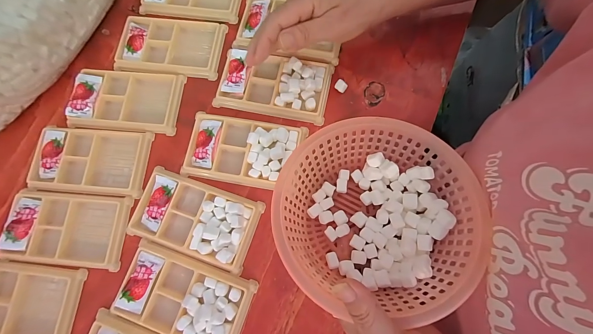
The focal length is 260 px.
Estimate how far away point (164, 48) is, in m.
0.340
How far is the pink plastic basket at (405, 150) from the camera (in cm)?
24.7
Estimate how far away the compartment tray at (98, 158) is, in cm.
31.3
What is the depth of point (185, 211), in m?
0.276
